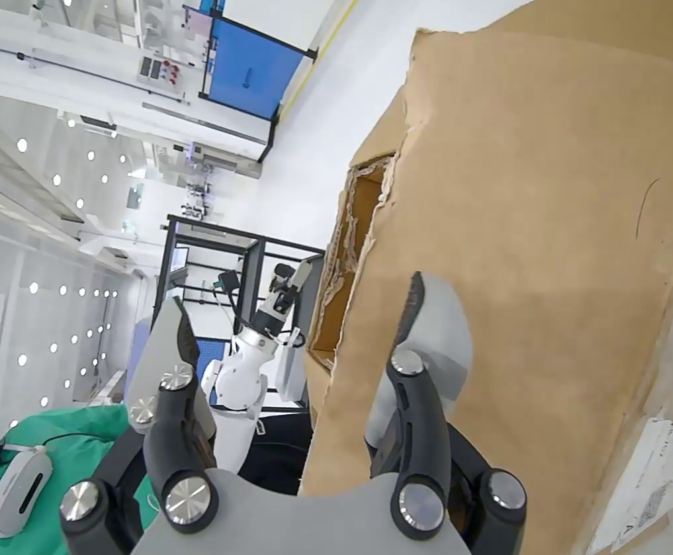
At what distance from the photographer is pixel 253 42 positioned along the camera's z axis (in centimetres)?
326.8

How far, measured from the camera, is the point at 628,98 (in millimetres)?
138

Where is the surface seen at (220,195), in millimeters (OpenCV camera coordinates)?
(-1959, -1336, 5147)

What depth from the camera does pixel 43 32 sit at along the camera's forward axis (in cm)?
274.3

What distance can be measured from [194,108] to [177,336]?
4.621 m

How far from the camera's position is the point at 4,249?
3908 mm

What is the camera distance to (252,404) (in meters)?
0.506

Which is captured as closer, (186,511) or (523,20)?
(186,511)

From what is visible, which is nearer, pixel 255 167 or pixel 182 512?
pixel 182 512

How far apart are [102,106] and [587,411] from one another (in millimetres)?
4491

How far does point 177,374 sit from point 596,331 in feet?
0.534

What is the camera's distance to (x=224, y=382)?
0.494m

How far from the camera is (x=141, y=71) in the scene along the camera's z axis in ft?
10.798

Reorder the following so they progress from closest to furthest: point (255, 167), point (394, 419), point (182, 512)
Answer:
1. point (182, 512)
2. point (394, 419)
3. point (255, 167)

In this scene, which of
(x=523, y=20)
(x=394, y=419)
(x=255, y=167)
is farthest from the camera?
(x=255, y=167)

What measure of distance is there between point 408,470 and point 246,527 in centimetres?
3.3

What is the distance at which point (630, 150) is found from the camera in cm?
13.5

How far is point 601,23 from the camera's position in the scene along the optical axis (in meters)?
0.153

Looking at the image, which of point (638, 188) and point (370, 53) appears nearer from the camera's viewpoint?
point (638, 188)

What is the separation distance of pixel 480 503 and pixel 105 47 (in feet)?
15.039

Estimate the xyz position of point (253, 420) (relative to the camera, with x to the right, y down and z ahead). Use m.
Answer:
(-0.140, 0.233, 0.501)

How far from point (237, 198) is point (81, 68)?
2537 millimetres

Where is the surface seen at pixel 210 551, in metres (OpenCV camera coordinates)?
(-0.021, 0.047, 0.050)
